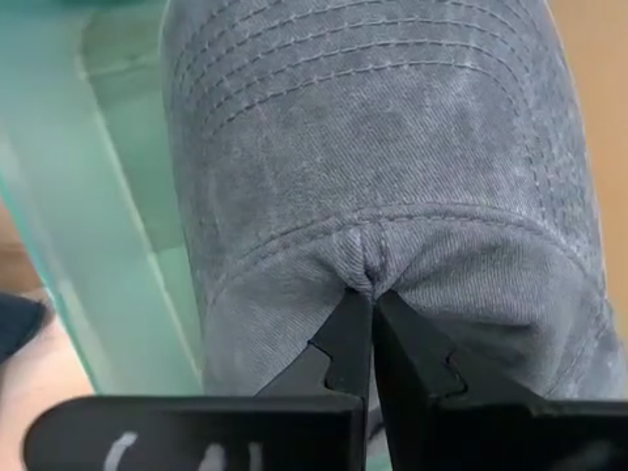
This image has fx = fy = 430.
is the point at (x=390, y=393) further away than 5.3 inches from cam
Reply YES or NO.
NO.
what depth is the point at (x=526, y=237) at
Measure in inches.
3.8
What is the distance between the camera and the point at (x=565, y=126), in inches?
4.5
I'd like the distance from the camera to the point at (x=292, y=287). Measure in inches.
3.9
